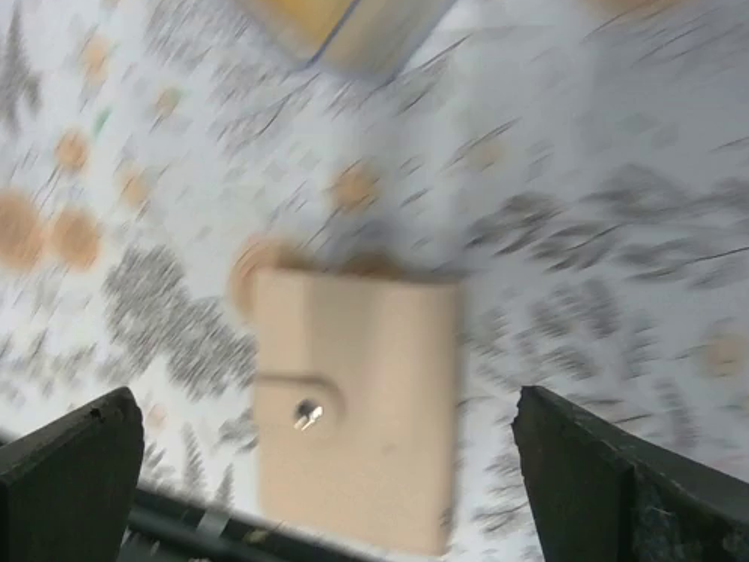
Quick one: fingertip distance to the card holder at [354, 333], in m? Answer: 0.093
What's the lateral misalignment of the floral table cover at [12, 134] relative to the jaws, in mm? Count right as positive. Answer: -150
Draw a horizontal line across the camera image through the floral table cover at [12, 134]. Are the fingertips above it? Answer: no
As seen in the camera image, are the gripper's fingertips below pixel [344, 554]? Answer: no
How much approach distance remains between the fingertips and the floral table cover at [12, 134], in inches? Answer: 7.2
